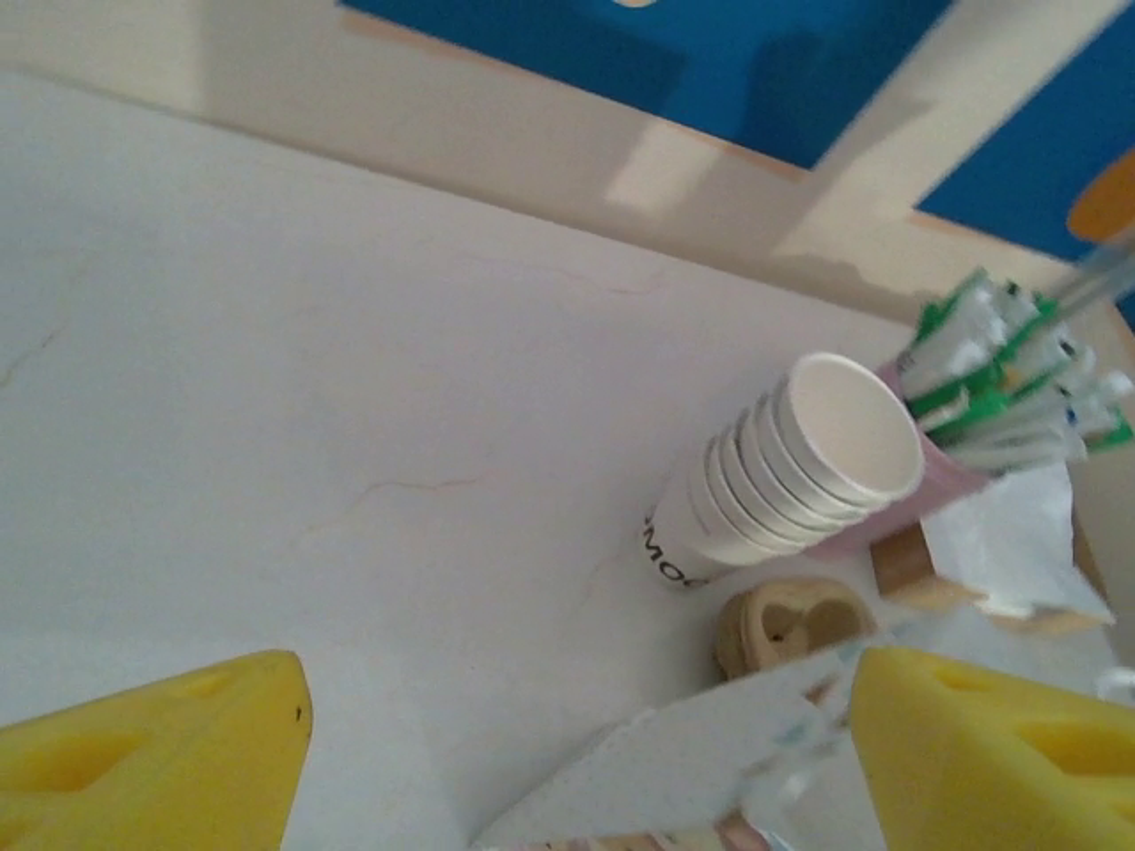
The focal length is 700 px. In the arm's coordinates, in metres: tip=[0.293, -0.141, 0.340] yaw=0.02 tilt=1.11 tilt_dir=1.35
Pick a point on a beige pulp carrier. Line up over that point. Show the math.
Beige pulp carrier: pixel (798, 628)
Where the gripper would land: (300, 841)
Offset right in the image ≈ 0.293 m
Offset up in the image ≈ 0.130 m
Image right, in the arm's axes = (cos(yaw), sin(yaw)) = (cos(0.02), sin(0.02)) = (1.000, 0.020)
Image up, in the arm's axes = (-sin(yaw), cos(yaw)) = (-0.020, 1.000)
Move = offset right · image right + offset up · image up = 0.293 · (1.000, 0.020) + 0.130 · (-0.020, 1.000) = (0.290, 0.136) m
Target = tip + move = (0.293, -0.141) + (0.290, 0.136) = (0.583, -0.005) m
Length of the move = √(0.290² + 0.136²) = 0.320 m
Lined up already (within 0.02 m)? 0.320 ≥ 0.02, so no
